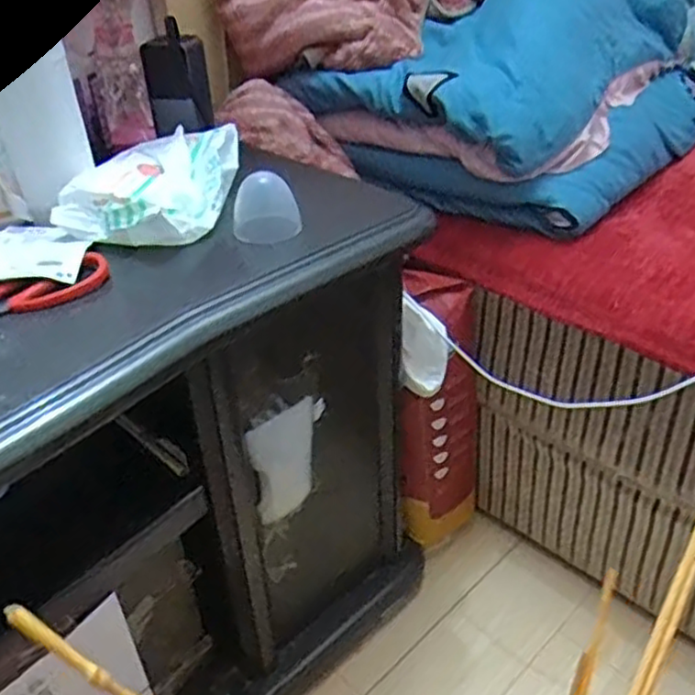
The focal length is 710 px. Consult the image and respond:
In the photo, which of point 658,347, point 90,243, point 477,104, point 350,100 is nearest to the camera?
point 90,243

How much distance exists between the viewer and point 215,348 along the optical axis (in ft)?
1.942

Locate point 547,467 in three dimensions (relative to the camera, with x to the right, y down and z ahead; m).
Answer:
(0.256, 0.153, 0.910)

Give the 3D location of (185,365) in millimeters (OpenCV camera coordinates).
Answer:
(-133, 15, 585)

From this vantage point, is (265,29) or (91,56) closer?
(91,56)

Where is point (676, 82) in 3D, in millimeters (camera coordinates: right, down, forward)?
(519, -418, 1123)

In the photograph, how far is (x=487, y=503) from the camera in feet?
3.398

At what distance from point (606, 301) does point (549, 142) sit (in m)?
0.194

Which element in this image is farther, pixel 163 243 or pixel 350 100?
pixel 350 100

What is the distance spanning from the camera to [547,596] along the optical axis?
3.072 ft

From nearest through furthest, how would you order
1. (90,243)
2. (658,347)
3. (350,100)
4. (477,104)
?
(90,243), (658,347), (477,104), (350,100)

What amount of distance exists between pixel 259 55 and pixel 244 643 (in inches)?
29.86

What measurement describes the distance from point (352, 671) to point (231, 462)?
0.360 metres

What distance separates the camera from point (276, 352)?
782mm

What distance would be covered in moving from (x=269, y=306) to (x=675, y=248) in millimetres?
494

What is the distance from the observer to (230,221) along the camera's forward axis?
640 millimetres

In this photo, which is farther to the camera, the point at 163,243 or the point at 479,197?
the point at 479,197

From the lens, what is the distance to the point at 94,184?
2.109 ft

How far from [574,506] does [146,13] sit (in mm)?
869

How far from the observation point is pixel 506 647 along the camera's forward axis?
875 millimetres

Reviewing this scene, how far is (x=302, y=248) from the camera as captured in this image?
633 millimetres

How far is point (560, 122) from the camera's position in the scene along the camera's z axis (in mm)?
813

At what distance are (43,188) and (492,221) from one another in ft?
1.656
